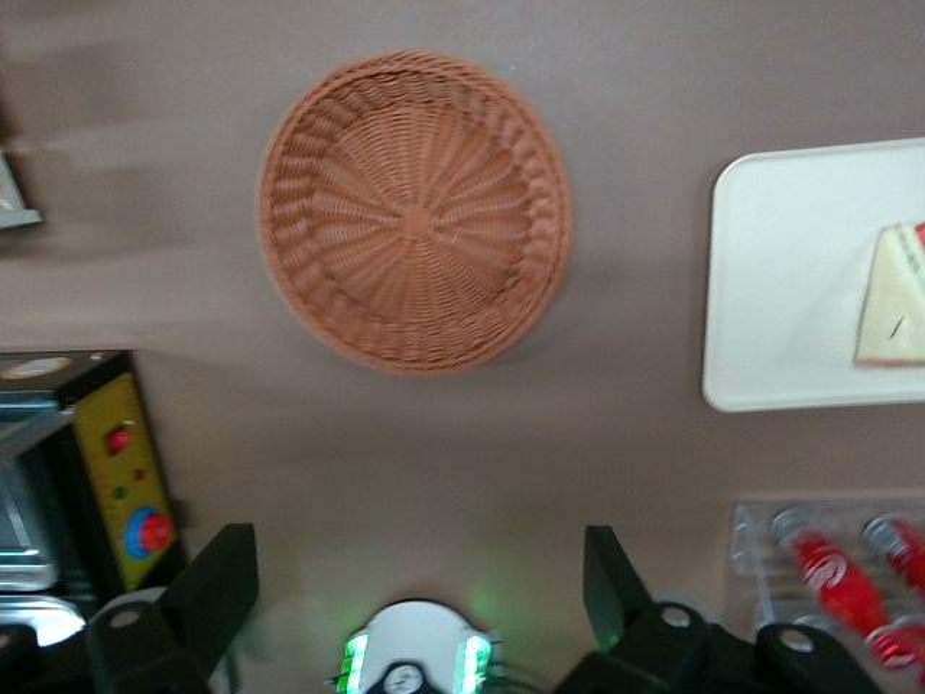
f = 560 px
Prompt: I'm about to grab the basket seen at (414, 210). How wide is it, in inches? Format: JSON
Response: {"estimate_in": 11.4}

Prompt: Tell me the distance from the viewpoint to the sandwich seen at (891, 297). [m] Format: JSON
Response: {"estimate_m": 0.565}

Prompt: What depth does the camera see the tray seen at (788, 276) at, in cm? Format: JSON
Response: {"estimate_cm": 56.5}

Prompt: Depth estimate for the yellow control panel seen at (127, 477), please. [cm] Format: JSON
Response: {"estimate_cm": 62.1}

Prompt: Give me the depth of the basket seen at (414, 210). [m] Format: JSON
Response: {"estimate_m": 0.549}

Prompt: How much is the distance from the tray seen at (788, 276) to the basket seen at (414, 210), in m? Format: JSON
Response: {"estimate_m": 0.383}

